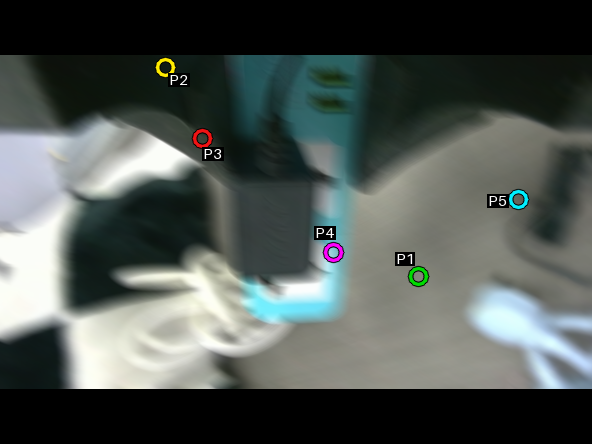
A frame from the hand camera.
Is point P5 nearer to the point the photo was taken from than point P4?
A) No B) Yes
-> A)
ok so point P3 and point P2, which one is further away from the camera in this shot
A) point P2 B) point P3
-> B)
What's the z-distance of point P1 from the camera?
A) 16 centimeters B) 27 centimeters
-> B)
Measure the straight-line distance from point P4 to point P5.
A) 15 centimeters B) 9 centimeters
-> A)
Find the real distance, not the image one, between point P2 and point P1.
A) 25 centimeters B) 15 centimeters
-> A)
